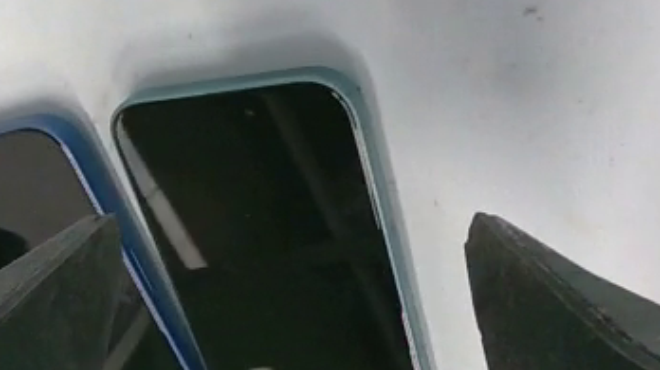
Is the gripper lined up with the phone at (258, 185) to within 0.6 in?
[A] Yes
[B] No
B
